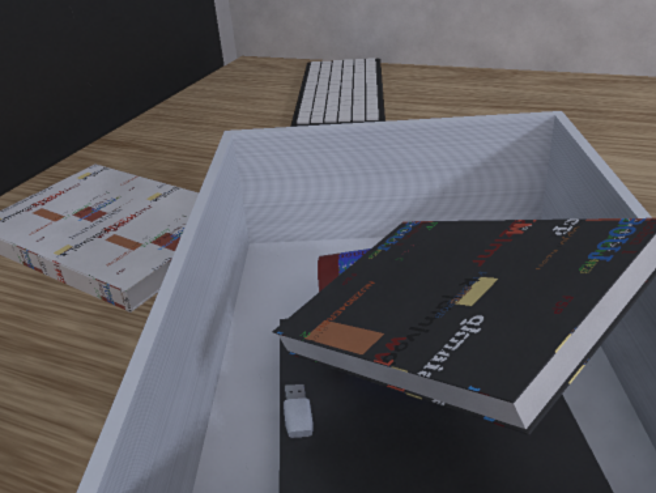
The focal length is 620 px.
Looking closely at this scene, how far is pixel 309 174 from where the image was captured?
577mm

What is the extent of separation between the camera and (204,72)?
120.2cm

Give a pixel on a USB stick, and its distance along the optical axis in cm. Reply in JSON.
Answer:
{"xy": [297, 412], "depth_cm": 37.9}

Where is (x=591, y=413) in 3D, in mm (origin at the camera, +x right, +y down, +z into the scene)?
(172, 110, 413)

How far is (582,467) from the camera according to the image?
345mm

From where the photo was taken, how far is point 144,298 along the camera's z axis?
1.820 ft

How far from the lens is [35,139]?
858mm

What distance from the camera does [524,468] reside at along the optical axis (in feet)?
1.136

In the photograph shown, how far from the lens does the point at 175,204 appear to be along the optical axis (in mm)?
656

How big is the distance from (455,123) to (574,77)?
0.528 m

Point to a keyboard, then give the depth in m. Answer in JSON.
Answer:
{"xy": [340, 93], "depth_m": 0.944}

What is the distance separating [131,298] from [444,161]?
1.000ft

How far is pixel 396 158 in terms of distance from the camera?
56.7cm

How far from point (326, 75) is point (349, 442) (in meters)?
0.758

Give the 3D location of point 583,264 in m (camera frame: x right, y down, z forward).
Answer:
(0.115, 0.008, 0.282)

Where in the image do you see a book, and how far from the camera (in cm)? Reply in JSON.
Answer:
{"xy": [96, 233], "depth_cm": 61.6}

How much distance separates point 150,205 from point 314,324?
0.360 metres
